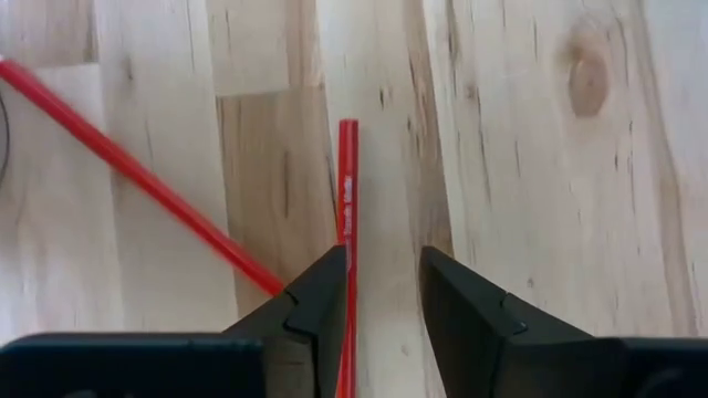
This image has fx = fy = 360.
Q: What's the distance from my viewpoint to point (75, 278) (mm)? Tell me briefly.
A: The estimated depth of point (75, 278) from the camera is 137 millimeters.
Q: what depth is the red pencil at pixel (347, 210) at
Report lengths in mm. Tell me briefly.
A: The camera sees the red pencil at pixel (347, 210) at a depth of 139 millimeters.
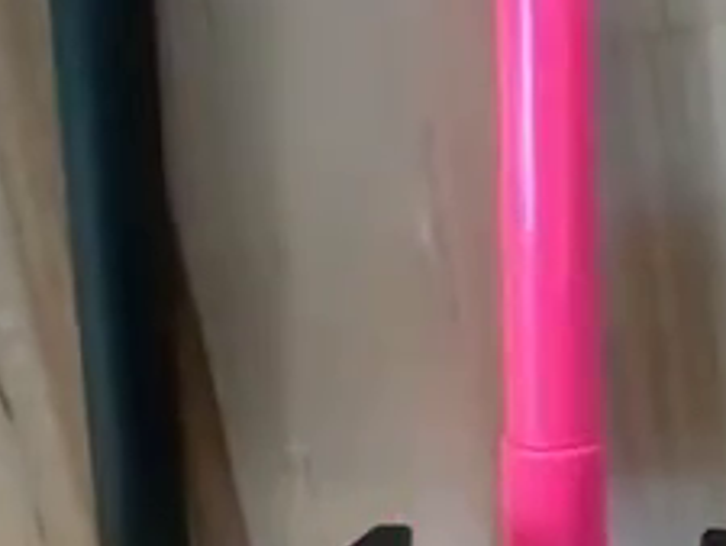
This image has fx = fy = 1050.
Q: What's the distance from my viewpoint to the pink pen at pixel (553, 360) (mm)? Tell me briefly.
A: The estimated depth of the pink pen at pixel (553, 360) from the camera is 106 millimeters.
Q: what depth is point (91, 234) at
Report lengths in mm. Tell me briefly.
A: The camera sees point (91, 234) at a depth of 114 millimeters.
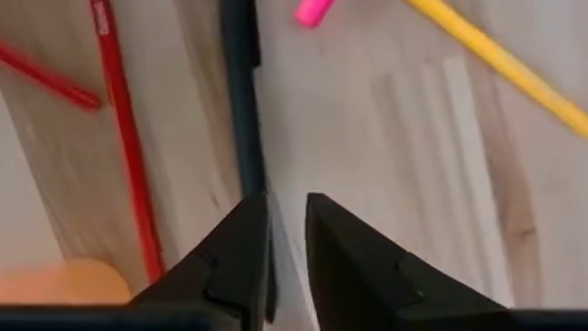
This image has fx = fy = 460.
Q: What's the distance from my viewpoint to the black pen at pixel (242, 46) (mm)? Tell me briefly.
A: The estimated depth of the black pen at pixel (242, 46) from the camera is 167 millimeters.
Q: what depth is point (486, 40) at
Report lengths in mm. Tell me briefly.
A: The camera sees point (486, 40) at a depth of 184 millimeters.
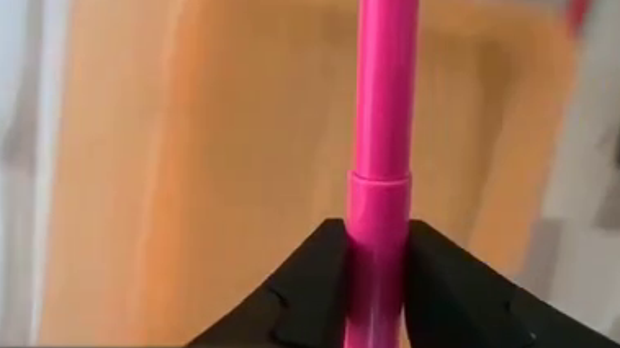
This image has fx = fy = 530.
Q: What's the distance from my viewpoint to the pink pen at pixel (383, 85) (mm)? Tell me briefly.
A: The estimated depth of the pink pen at pixel (383, 85) from the camera is 86 millimeters.
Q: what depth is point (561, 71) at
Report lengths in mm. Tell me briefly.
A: The camera sees point (561, 71) at a depth of 228 millimeters.
